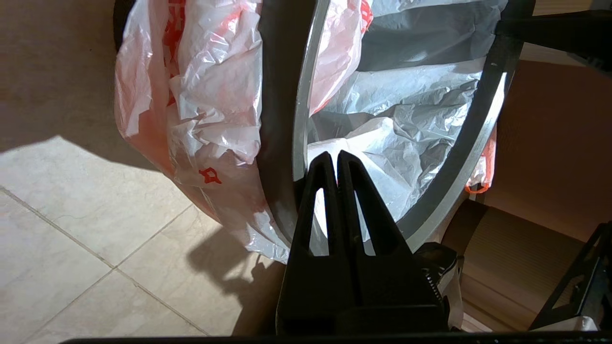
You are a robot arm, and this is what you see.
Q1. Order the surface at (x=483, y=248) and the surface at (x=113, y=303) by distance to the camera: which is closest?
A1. the surface at (x=113, y=303)

